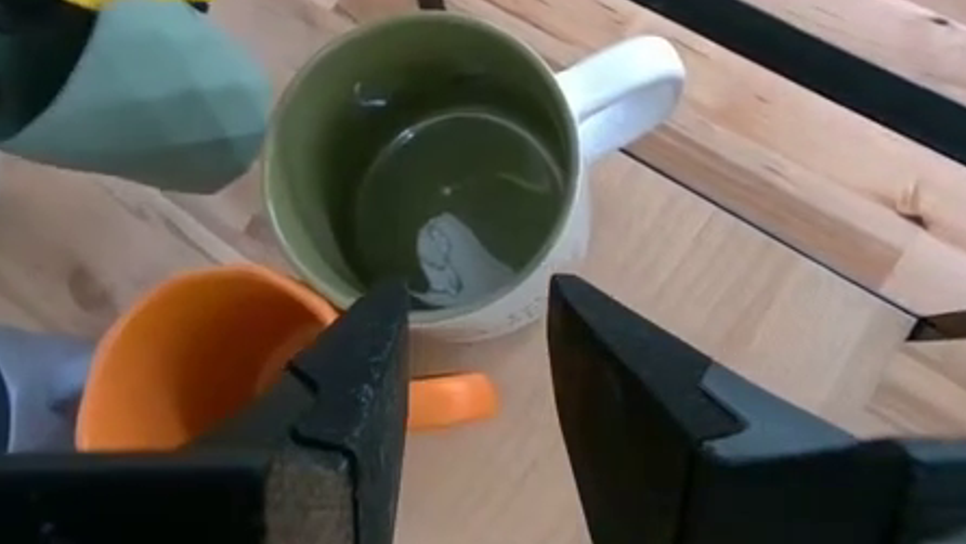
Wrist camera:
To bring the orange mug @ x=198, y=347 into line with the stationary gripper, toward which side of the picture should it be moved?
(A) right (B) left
A
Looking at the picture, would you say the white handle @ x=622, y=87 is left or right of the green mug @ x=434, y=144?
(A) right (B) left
A
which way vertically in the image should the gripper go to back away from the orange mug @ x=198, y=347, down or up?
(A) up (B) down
A
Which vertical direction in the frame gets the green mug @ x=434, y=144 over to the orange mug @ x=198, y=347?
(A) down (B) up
A
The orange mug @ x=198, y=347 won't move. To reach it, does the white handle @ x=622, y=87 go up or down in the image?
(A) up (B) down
B
